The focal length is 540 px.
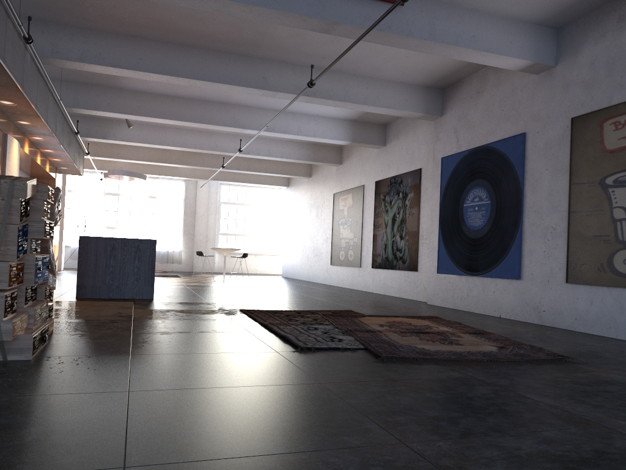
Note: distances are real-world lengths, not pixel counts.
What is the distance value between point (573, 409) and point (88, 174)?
21364 mm

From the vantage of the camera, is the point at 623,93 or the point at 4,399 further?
the point at 623,93

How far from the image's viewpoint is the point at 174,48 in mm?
8344

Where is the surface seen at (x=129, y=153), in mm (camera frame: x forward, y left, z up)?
(16245, 6189, 2804)

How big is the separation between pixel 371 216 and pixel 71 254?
516 inches

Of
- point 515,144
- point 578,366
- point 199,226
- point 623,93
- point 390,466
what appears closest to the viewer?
point 390,466

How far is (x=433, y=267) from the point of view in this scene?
9996mm

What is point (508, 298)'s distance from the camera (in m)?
7.94

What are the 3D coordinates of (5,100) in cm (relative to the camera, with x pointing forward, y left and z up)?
(730, 446, 197)

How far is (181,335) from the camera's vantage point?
5.01 metres

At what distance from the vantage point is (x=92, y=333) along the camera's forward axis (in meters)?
4.89

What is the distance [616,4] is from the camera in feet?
20.9

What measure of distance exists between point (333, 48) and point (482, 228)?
11.9ft

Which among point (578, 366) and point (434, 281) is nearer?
point (578, 366)

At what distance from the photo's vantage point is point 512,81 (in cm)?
810

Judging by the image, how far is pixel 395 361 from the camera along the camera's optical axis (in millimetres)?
4133

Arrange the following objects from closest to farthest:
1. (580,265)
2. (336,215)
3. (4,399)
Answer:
1. (4,399)
2. (580,265)
3. (336,215)

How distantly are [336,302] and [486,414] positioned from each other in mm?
6948

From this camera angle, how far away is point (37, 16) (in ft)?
24.7

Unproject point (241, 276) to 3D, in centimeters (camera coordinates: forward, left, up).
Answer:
(1915, 333, -106)

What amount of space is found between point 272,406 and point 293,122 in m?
9.91

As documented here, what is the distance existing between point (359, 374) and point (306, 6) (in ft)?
14.2

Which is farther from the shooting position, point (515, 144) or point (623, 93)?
point (515, 144)
